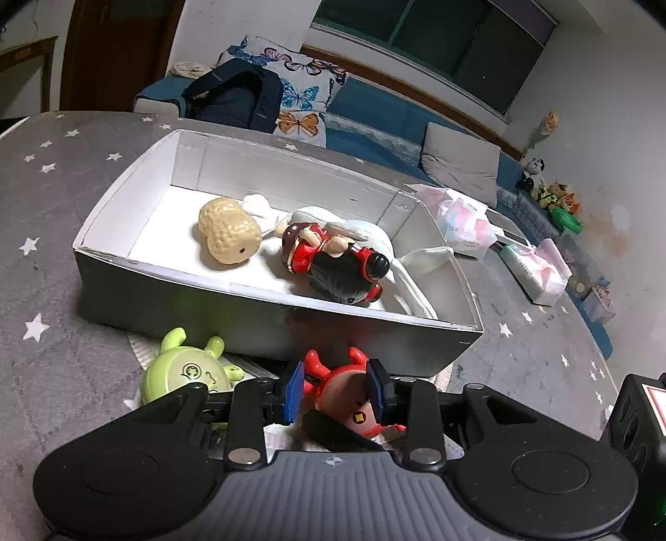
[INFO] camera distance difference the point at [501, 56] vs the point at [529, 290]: 148.6 cm.
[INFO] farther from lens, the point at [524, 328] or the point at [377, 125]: The point at [377, 125].
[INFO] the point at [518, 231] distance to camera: 68.7 cm.
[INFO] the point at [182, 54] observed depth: 128.1 cm.
